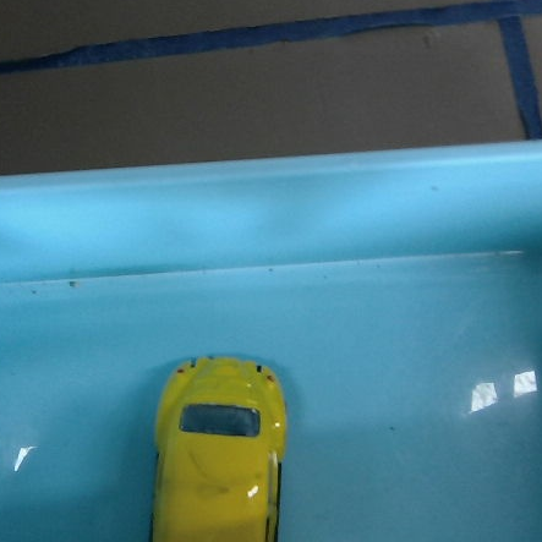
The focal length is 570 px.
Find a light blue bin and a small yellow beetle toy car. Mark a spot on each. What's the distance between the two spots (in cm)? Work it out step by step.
Light blue bin: pixel (419, 290), depth ≈ 22.9 cm
Small yellow beetle toy car: pixel (220, 414), depth ≈ 19.4 cm
Gap in the image plane ≈ 9.0 cm
Depth gap = 22.9 - 19.4 = 3.5 cm
Straight-line distance = sqrt(gap in the image plane^2 + depth gap^2) = sqrt(9.0^2 + 3.5^2) = 9.7 cm
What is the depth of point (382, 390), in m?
0.221
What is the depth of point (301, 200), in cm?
15.3
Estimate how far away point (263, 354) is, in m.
0.225
